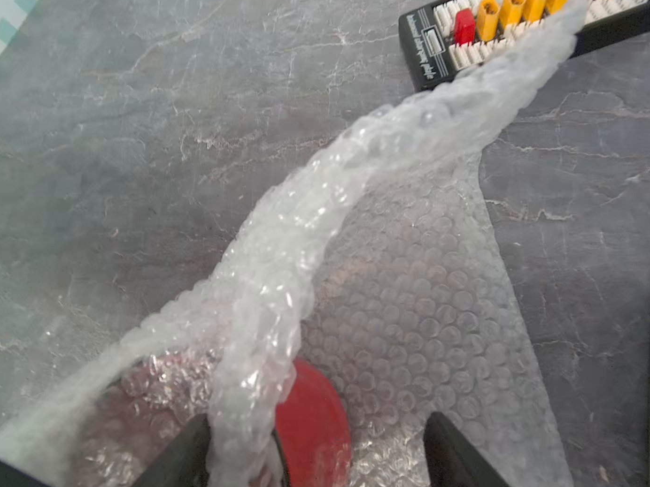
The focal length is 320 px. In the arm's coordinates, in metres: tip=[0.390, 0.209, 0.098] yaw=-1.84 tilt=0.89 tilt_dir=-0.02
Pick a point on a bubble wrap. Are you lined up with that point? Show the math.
Bubble wrap: pixel (414, 288)
Where the gripper would land if lowered vertically: (367, 422)
Gap right in the picture ≈ 0.031 m
Gap up in the picture ≈ 0.068 m
Picture right, in the arm's axes = (cos(yaw), sin(yaw)) = (cos(-1.84), sin(-1.84)) = (-0.266, -0.964)
Picture up, in the arm's axes = (-sin(yaw), cos(yaw)) = (0.964, -0.266)
Move = gap right × picture right + gap up × picture up = 0.031 × (-0.266, -0.964) + 0.068 × (0.964, -0.266) = (0.057, -0.048) m
Target = tip + move = (0.390, 0.209) + (0.057, -0.048) = (0.447, 0.161) m
Distance to move = √(0.057² + (-0.048)²) = 0.075 m
Lined up (within 0.02 m)? 0.075 ≥ 0.02, so no
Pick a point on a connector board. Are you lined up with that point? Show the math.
Connector board: pixel (523, 26)
Where the gripper would land if lowered vertically: (367, 422)
Gap right in the picture ≈ 0.113 m
Gap up in the picture ≈ 0.218 m
Picture right, in the arm's axes = (cos(yaw), sin(yaw)) = (cos(-1.84), sin(-1.84)) = (-0.266, -0.964)
Picture up, in the arm's axes = (-sin(yaw), cos(yaw)) = (0.964, -0.266)
Move = gap right × picture right + gap up × picture up = 0.113 × (-0.266, -0.964) + 0.218 × (0.964, -0.266) = (0.180, -0.167) m
Target = tip + move = (0.390, 0.209) + (0.180, -0.167) = (0.570, 0.042) m
Distance to move = √(0.180² + (-0.167)²) = 0.246 m
Lined up (within 0.02 m)? 0.246 ≥ 0.02, so no
